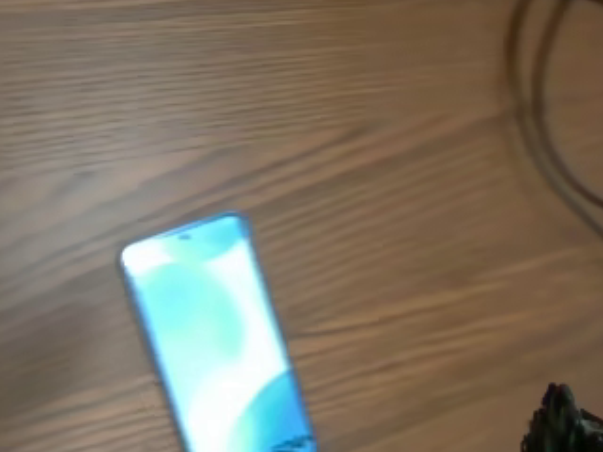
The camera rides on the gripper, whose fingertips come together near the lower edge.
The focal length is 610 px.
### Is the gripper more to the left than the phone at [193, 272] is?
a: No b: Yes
a: No

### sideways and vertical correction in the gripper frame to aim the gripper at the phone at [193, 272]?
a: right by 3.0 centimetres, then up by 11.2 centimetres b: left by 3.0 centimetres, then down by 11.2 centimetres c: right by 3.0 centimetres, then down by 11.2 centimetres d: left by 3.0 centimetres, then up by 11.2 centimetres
b: left by 3.0 centimetres, then down by 11.2 centimetres

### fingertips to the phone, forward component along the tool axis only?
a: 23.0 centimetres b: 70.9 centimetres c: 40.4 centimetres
a: 23.0 centimetres

